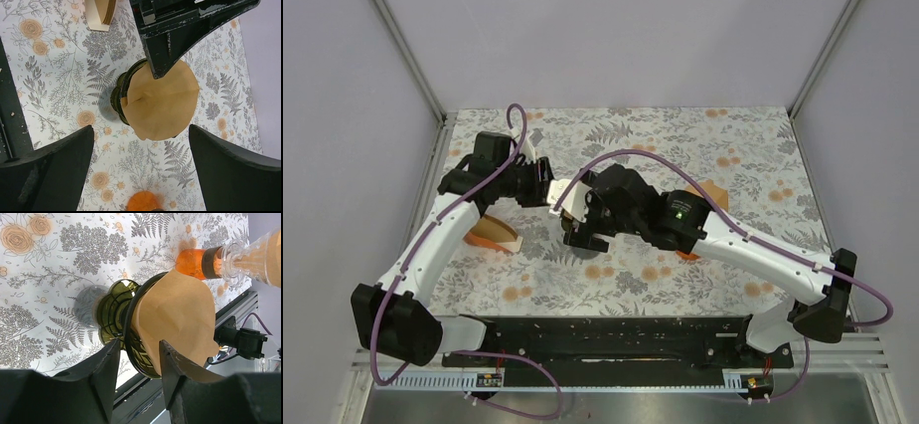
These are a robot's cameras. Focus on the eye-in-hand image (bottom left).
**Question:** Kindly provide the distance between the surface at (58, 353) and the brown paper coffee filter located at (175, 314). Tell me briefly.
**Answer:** Just about 241 mm.

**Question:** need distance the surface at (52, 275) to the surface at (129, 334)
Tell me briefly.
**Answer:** Best guess: 210 mm.

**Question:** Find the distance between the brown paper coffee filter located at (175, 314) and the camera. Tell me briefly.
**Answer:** Its depth is about 168 mm.

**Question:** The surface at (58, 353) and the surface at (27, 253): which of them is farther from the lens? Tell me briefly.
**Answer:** The surface at (58, 353).

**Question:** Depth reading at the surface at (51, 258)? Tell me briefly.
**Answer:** Estimated at 281 mm.

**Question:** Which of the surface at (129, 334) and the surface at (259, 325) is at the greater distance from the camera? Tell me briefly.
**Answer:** Probably the surface at (259, 325).

